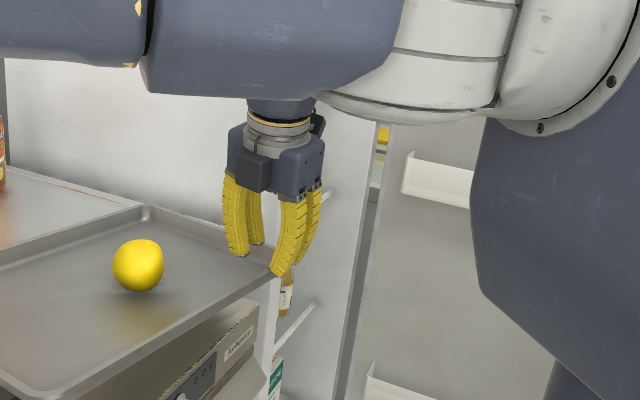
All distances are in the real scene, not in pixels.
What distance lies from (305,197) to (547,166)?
30.6 cm

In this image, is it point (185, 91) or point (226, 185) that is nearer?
point (185, 91)

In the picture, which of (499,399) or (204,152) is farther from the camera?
(499,399)

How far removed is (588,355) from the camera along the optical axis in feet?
1.040

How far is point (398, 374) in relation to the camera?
4.565 feet

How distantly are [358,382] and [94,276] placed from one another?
94.8 centimetres

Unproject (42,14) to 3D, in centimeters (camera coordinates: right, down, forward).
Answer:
(-9.6, -6.4, 19.8)

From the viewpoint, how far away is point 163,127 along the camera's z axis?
86.6 centimetres

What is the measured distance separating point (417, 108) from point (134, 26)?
0.126 metres

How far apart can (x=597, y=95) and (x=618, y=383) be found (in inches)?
5.94

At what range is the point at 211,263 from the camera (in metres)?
0.706

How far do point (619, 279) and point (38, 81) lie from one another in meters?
0.925

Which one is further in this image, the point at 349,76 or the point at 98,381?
the point at 98,381

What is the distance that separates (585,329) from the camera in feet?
1.010

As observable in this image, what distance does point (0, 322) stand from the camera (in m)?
0.542

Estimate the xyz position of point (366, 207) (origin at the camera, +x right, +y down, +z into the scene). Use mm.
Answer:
(118, 19, 1438)

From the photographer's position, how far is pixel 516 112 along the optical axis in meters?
0.292

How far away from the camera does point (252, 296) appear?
2.921ft

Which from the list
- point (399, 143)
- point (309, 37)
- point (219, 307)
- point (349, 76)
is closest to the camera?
point (309, 37)

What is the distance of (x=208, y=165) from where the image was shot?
85.5 centimetres

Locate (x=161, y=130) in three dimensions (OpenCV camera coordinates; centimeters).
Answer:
(-24.2, -10.6, 86.8)

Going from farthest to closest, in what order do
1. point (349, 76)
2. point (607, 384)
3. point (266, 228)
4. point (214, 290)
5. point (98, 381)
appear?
1. point (266, 228)
2. point (214, 290)
3. point (98, 381)
4. point (607, 384)
5. point (349, 76)

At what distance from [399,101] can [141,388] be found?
0.429 meters
